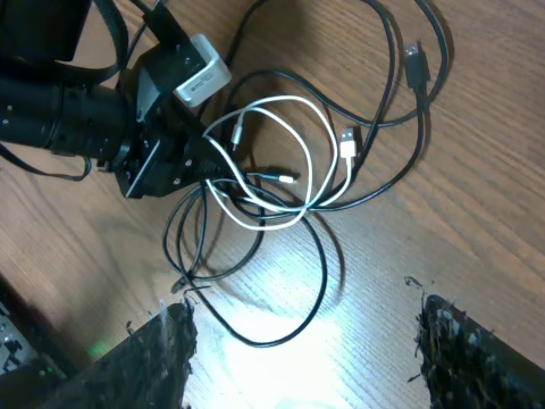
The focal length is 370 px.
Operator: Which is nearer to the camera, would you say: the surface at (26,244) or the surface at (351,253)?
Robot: The surface at (351,253)
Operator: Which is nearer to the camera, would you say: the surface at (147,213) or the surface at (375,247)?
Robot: The surface at (375,247)
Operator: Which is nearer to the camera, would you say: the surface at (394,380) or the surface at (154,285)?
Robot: The surface at (394,380)
